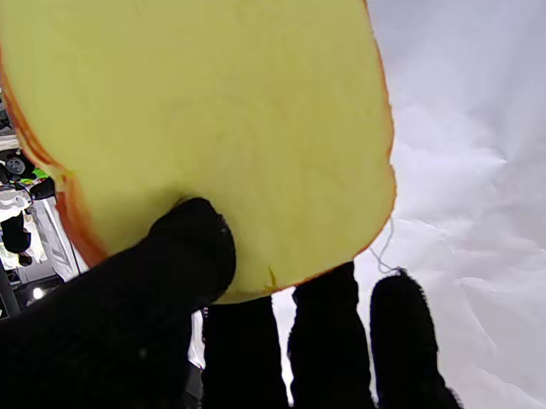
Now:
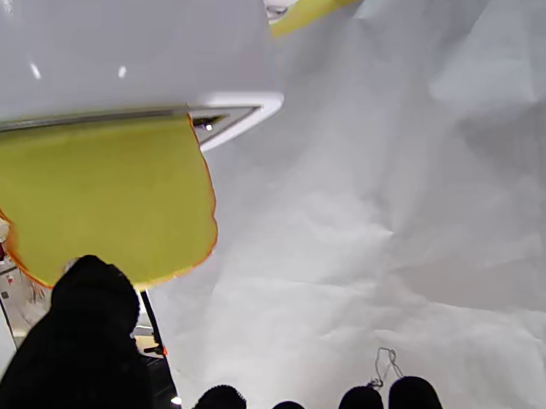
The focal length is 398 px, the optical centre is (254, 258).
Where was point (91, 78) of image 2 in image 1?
out of view
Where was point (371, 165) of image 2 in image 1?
[489, 73]
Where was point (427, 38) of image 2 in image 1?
out of view
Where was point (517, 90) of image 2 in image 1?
out of view
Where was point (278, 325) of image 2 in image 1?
hidden
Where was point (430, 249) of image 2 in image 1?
out of view
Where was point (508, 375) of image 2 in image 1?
out of view
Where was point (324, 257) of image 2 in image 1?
[412, 187]
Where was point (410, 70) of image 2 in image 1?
out of view
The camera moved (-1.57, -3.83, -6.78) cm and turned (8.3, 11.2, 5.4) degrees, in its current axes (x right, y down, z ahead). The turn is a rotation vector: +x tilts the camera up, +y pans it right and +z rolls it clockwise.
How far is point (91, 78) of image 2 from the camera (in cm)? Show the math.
Match in image 1: out of view, so can't triangulate
Depth ≈ 16.5 cm
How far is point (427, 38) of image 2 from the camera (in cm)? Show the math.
Match in image 1: out of view, so can't triangulate
Depth ≈ 68.5 cm
